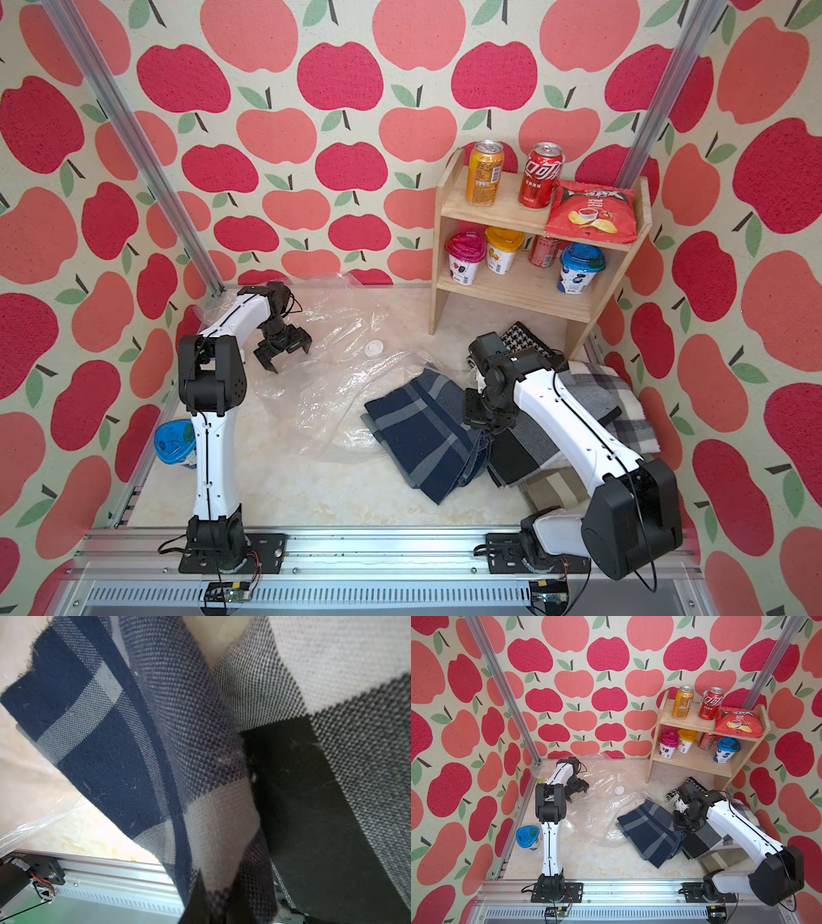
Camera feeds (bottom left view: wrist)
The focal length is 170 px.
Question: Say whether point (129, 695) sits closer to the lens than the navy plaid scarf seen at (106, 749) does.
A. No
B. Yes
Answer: B

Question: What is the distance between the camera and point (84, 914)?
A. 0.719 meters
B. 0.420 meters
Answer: B

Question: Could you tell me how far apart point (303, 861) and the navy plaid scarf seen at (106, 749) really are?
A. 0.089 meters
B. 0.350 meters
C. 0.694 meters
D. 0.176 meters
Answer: D

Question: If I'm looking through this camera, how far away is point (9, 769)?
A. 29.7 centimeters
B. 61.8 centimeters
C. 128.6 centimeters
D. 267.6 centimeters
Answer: A

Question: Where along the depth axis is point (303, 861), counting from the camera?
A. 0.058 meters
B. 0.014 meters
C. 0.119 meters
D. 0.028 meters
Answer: C

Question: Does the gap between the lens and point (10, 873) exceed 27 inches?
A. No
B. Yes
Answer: A

